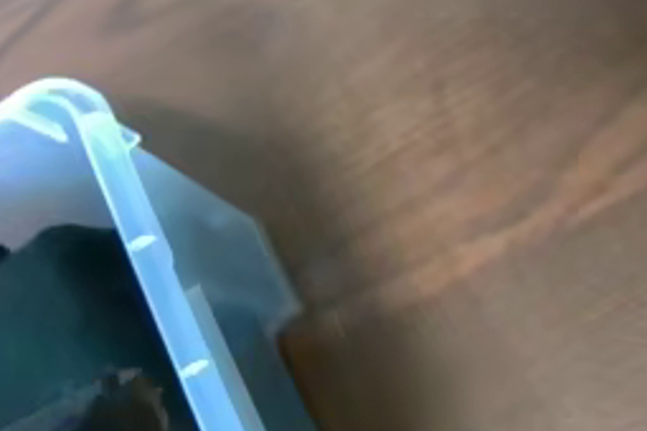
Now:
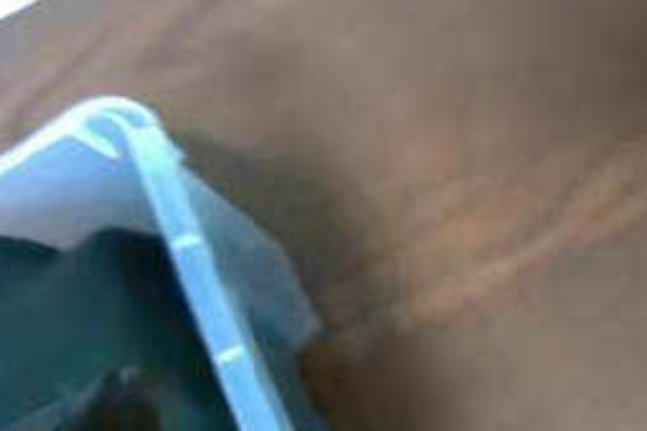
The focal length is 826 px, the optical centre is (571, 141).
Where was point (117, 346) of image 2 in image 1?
[73, 355]
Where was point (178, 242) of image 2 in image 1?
[133, 241]
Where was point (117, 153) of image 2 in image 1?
[66, 138]
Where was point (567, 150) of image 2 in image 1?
[559, 118]
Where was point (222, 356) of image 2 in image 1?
[186, 368]
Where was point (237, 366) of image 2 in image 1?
[203, 379]
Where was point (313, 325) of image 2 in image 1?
[293, 307]
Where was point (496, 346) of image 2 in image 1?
[487, 328]
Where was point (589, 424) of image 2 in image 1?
[588, 411]
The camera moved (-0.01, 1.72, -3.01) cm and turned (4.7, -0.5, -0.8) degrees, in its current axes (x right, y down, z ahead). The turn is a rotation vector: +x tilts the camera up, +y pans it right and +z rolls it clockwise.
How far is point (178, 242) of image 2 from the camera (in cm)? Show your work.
Same point in image 1: (133, 241)
Lens distortion: small
Corrected for the turn = (133, 241) rotated by (-4.7, 0.5, 0.8) degrees = (135, 304)
Disparity in y = 304 − 242 = 62 px
Pixels from centre = 304 − 141 = 163 px
Depth = (focal length × move down − pixels from centre × move ahead) / disparity = (826 × 1.72 − 163 × (-3.01)) / 62 = (1420.72 − (-490.63)) / 62 = 1911.35 / 62 = 30.8 cm
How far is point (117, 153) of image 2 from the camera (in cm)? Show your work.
Same point in image 1: (66, 138)
Lens distortion: small
Corrected for the turn = (66, 138) rotated by (-4.7, 0.5, 0.8) degrees = (74, 199)
Disparity in y = 199 − 153 = 46 px
Pixels from centre = 199 − 141 = 58 px
Depth = (focal length × move down − pixels from centre × move ahead) / disparity = (826 × 1.72 − 58 × (-3.01)) / 46 = (1420.72 − (-174.58)) / 46 = 1595.3 / 46 = 34.7 cm
